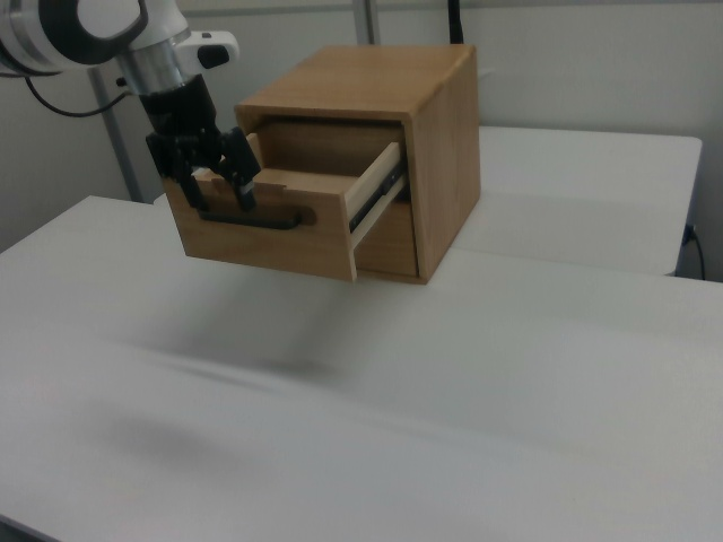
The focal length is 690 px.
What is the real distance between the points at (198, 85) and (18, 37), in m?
0.187
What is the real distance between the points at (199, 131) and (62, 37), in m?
0.191
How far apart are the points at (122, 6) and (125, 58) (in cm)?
7.9
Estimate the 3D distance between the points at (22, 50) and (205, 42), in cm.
18.0
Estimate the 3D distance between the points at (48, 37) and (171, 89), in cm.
15.3
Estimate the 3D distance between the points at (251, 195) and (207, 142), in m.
0.081
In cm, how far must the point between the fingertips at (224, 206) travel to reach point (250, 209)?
4.9
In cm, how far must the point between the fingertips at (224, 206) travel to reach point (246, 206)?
5.0
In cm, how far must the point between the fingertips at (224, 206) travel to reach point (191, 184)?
5.3
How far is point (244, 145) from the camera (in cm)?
78.9
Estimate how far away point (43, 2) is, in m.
0.611
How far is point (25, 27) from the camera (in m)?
0.628
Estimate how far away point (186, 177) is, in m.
0.871
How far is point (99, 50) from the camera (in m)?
0.649
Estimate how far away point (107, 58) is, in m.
0.667
